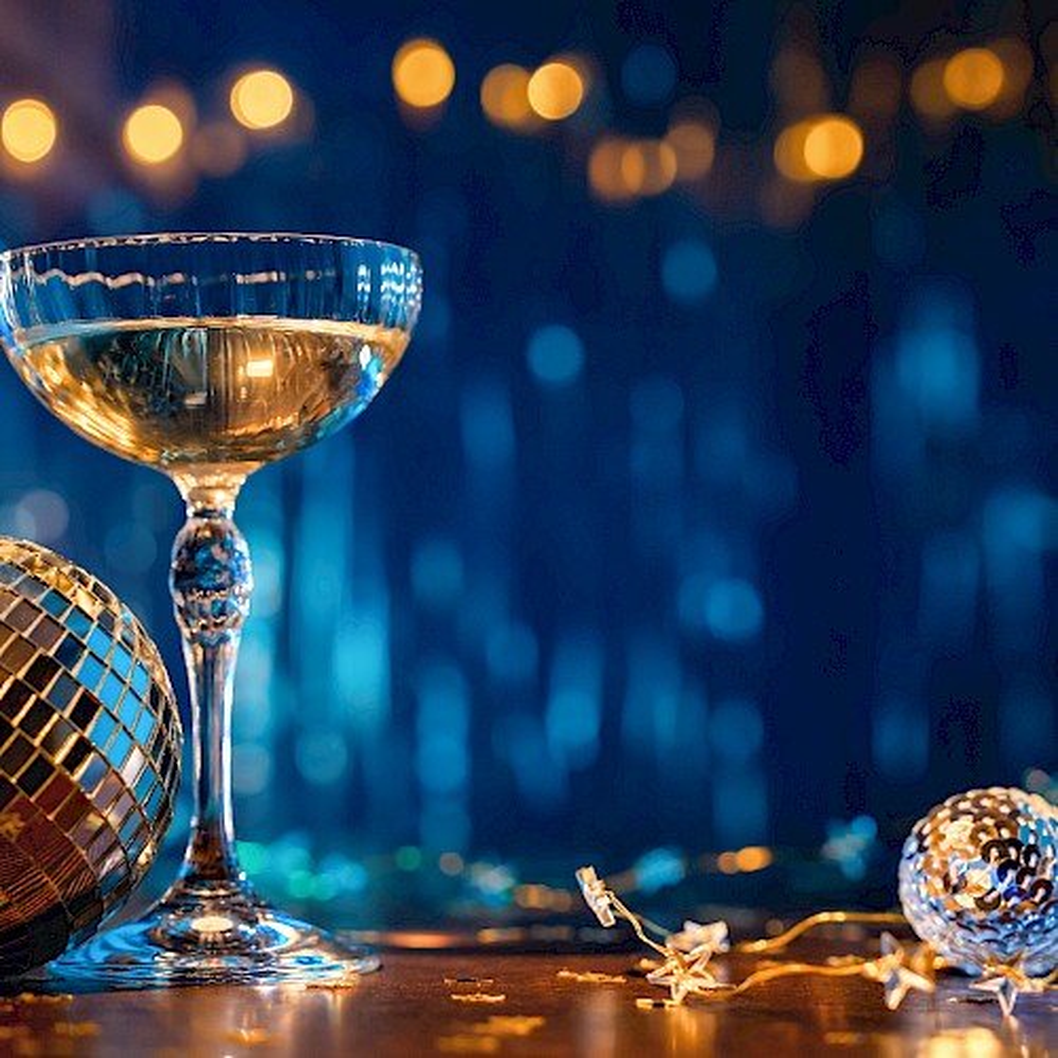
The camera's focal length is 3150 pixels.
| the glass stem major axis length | 10 cm |
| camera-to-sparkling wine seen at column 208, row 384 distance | 72 cm |
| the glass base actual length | 7 cm |
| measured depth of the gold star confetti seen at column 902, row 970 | 66 cm |
